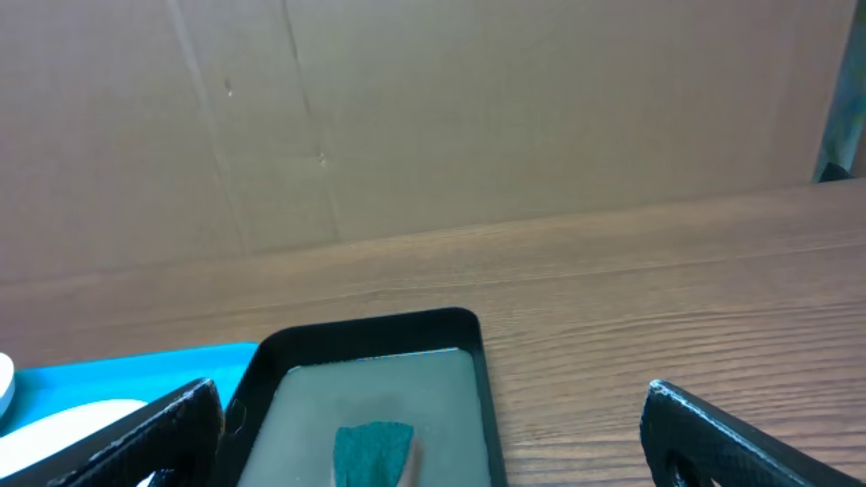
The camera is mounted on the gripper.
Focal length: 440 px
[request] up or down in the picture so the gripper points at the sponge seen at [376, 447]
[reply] Go down.
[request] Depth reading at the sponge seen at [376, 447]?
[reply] 10.6 in.
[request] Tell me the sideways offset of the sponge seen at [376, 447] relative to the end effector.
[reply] About 1.3 in to the left.
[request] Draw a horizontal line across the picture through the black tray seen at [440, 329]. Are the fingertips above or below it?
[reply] In the picture, the fingertips are below the black tray seen at [440, 329].
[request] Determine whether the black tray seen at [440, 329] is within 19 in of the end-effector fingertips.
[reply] yes
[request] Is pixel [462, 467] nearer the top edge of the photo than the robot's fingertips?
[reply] No.
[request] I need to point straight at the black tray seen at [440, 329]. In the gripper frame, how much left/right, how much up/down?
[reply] Move 0.3 in to the right and 6.1 in down.
